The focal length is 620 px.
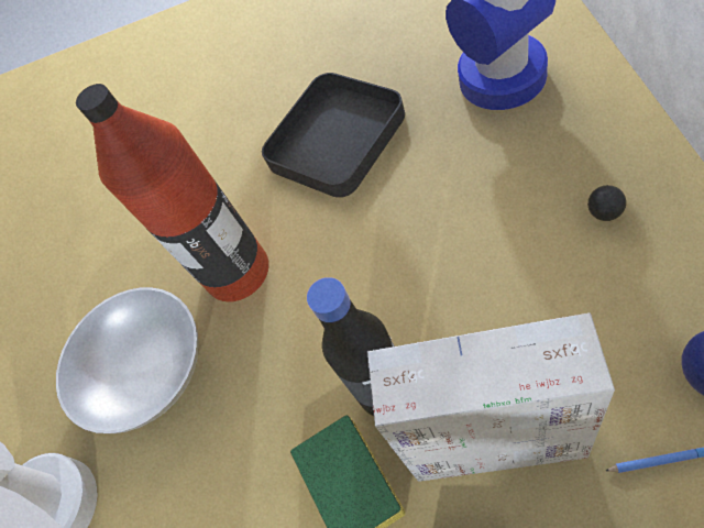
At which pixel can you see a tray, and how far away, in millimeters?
(334, 133), 856 millimeters

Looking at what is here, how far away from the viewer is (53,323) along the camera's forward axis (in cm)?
81.5

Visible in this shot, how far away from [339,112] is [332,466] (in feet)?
1.617

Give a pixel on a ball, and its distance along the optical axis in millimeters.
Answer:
(606, 202), 667 millimeters

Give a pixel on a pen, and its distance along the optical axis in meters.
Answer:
(658, 460), 0.560 meters

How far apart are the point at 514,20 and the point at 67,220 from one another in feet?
2.188

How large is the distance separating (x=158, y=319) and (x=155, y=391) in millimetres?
89

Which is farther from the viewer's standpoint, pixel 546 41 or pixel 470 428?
pixel 546 41

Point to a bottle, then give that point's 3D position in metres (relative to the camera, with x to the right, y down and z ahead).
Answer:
(173, 196), at (-0.170, -0.064, 0.589)

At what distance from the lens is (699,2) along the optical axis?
0.789 m

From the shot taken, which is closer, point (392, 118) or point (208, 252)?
point (208, 252)

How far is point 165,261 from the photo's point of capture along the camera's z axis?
0.822 m

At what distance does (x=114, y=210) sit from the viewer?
35.03 inches

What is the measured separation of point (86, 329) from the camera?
749 millimetres

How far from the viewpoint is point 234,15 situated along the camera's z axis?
1.046 m

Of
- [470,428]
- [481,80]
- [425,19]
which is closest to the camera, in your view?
[470,428]

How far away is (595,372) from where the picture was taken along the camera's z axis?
416 millimetres

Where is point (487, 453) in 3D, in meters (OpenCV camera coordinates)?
(0.117, 0.163, 0.533)

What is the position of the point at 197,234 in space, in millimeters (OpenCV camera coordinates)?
(-160, -30, 641)

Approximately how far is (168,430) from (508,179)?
497 mm

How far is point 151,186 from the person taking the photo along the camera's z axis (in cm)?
56.7
